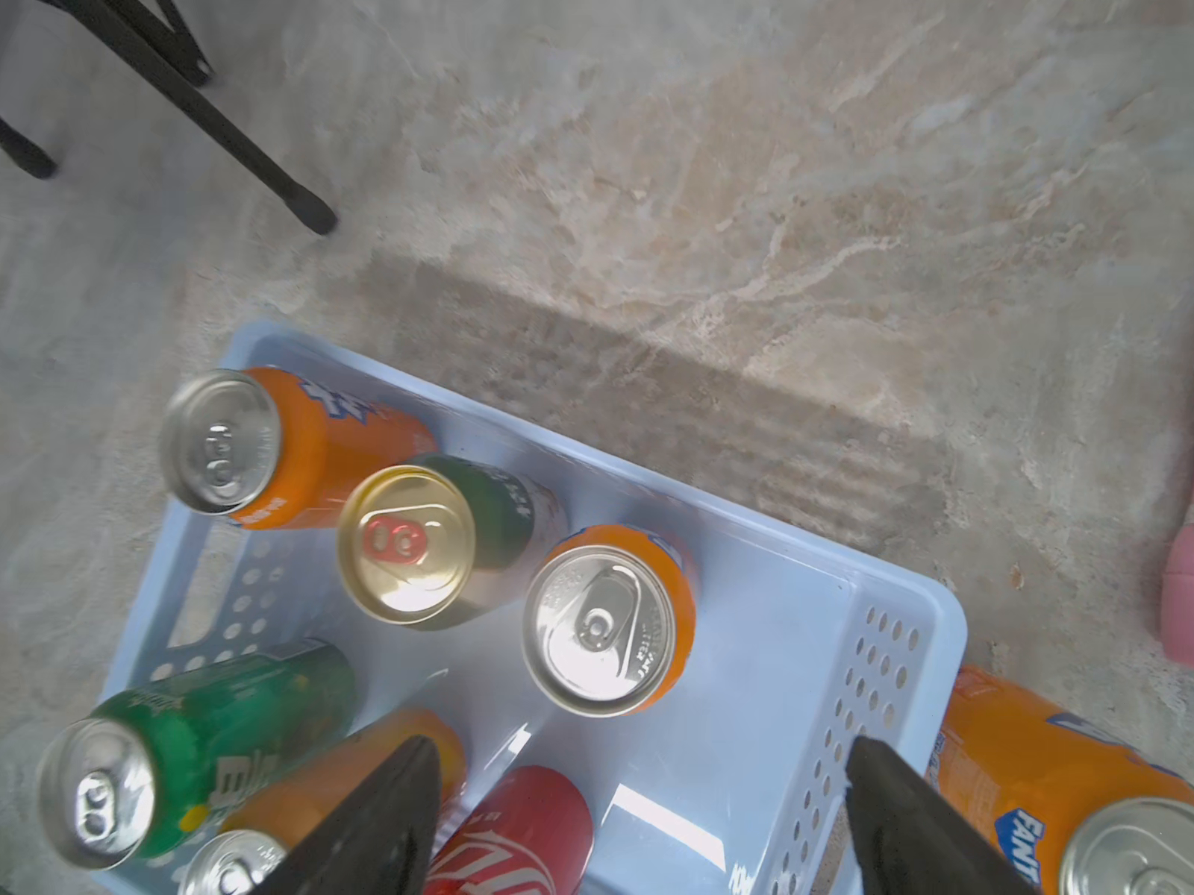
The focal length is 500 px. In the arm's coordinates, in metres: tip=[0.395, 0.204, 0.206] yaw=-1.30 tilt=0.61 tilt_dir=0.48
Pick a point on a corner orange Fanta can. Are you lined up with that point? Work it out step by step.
Corner orange Fanta can: pixel (1098, 822)
Going straight down, the gripper lands at: (679, 662)
Offset right in the image ~ 0.125 m
Offset up in the image ~ -0.038 m
Image right, in the arm's axes = (cos(yaw), sin(yaw)) = (cos(-1.30), sin(-1.30)) = (0.267, -0.964)
Image up, in the arm's axes = (-sin(yaw), cos(yaw)) = (0.964, 0.267)
Move = offset right * image right + offset up * image up = 0.125 * (0.267, -0.964) + (-0.038) * (0.964, 0.267) = (-0.003, -0.131) m
New position = tip + move = (0.395, 0.204) + (-0.003, -0.131) = (0.392, 0.073) m
Distance to move = sqrt((-0.003)**2 + (-0.131)**2) = 0.131 m
Lined up (within 0.02 m)? 0.131 >= 0.02, so no
